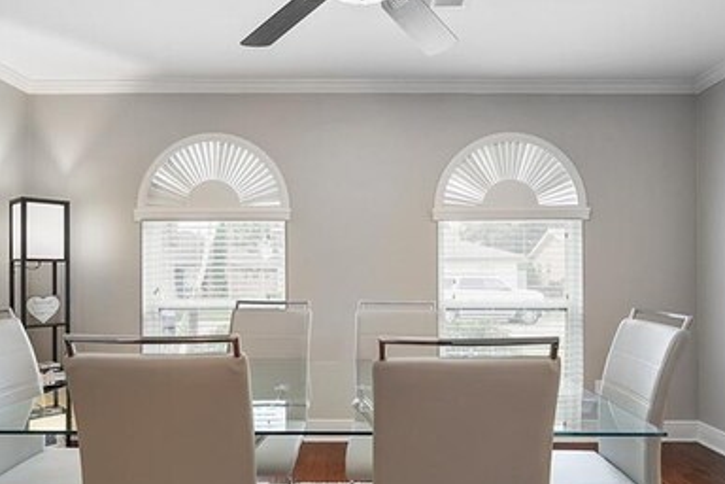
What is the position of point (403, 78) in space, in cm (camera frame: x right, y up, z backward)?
(28, 112, -444)

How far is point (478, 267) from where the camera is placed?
178 inches

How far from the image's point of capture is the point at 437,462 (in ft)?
5.08

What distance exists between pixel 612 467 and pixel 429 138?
2.73 metres

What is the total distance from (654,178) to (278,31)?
3145mm

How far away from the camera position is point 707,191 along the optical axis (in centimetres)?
440

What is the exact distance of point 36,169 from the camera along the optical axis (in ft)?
14.9

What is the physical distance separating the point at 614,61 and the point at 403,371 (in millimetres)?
3320

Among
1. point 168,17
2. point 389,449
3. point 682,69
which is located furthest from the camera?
point 682,69

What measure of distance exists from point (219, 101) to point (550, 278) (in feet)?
8.60

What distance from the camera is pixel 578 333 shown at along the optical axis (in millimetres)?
4526

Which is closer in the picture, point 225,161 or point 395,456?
point 395,456

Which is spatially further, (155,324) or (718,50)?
(155,324)

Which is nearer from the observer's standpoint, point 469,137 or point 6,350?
point 6,350

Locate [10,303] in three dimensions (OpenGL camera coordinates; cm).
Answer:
(-229, -40, -423)

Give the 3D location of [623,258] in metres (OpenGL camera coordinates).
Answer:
(1.81, -0.11, -4.52)

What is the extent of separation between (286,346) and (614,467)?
167 cm

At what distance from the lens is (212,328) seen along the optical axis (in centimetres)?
452

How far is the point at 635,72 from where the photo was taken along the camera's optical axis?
171 inches

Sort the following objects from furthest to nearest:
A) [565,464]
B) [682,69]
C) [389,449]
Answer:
[682,69] → [565,464] → [389,449]

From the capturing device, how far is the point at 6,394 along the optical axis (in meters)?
2.41

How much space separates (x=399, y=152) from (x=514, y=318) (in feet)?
4.60

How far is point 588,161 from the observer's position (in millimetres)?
4524
